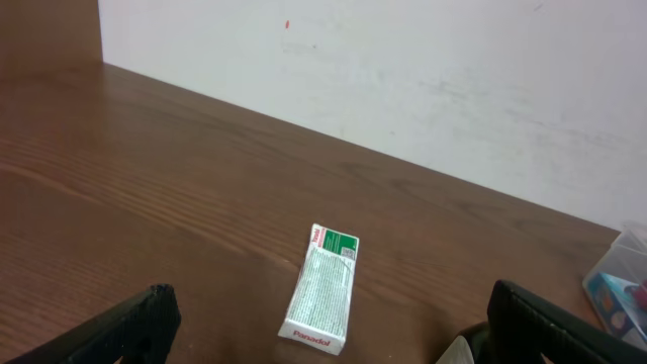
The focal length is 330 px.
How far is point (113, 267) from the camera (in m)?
0.277
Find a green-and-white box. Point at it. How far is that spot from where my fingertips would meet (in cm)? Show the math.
Where the fingertips would meet: at (323, 299), depth ≈ 9.5 cm
Green-and-white box: at (315, 324), depth ≈ 25.1 cm
Forward = object depth - fingertip depth = 25.1 - 9.5 = 15.6 cm
Right of the fingertips ≈ -0.7 cm
Down from the fingertips ≈ 7.4 cm
Straight-line distance = √(forward² + right² + down²) = √(15.6² + (-0.7)² + 7.4²) = 17.3 cm
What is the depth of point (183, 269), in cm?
29.3
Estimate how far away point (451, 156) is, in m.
0.591
